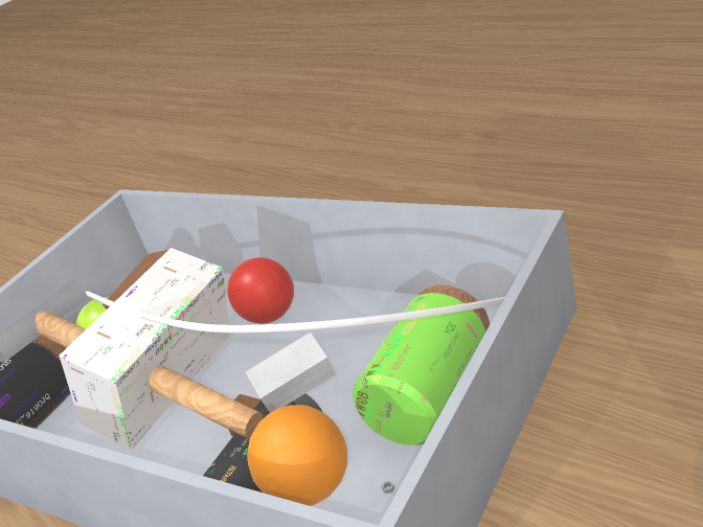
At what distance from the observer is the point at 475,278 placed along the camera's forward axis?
2.990 ft

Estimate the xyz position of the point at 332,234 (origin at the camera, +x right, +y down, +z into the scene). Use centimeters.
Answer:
(-2.2, -3.3, 97.4)

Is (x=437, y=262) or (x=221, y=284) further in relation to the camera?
(x=437, y=262)

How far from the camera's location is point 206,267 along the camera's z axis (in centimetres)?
83.9

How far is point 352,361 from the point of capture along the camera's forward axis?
35.32 inches

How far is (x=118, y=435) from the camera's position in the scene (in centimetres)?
78.6

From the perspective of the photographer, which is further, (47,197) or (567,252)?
(47,197)

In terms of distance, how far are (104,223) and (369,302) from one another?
0.375m

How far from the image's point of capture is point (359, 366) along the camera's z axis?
887 millimetres

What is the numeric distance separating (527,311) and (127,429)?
0.378m

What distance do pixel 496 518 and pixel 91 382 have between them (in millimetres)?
367

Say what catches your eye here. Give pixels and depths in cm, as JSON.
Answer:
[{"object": "box", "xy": [144, 345], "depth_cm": 75.8}, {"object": "hammer", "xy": [158, 380], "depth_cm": 77.2}, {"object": "jar", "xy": [418, 366], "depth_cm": 74.3}]

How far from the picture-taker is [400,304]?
3.146 feet

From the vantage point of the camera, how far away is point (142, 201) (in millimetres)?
1101

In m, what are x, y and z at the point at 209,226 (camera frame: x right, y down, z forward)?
(-0.180, -0.047, 1.068)

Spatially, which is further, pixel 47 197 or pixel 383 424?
pixel 47 197

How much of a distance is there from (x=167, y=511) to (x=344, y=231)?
392 mm

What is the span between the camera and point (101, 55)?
7.110 ft
